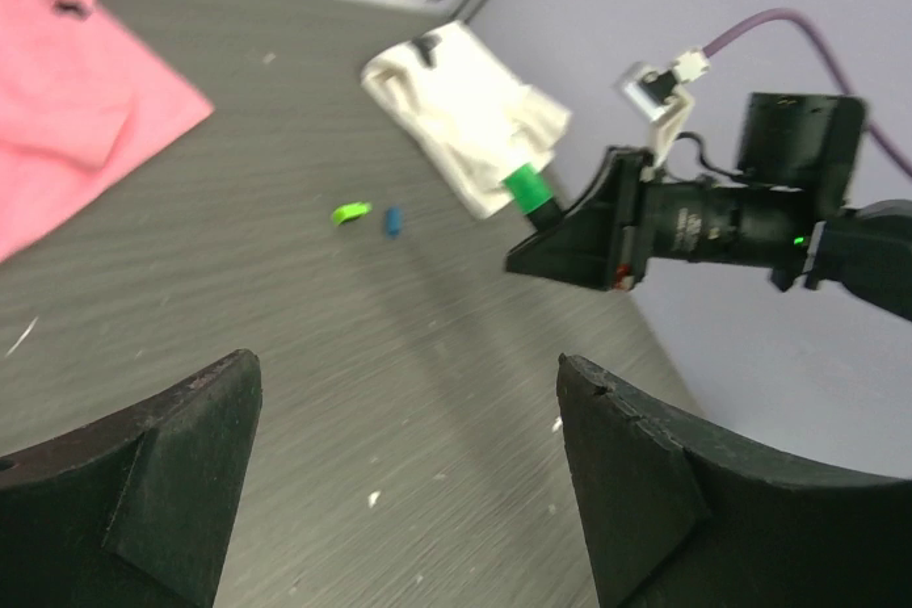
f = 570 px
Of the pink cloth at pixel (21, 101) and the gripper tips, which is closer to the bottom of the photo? The gripper tips.
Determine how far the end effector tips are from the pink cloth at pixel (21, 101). 0.357m.
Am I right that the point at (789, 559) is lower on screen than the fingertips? Yes.
